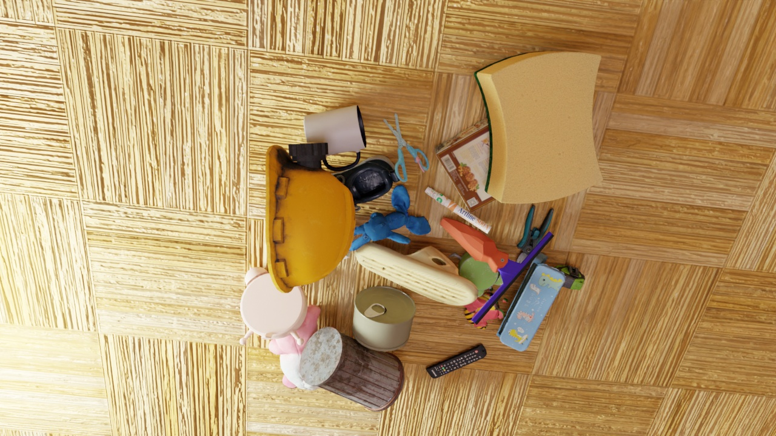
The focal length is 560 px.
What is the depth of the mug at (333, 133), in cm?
101.1
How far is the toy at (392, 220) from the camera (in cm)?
108.4
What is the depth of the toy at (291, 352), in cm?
122.7
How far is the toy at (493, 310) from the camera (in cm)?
119.6
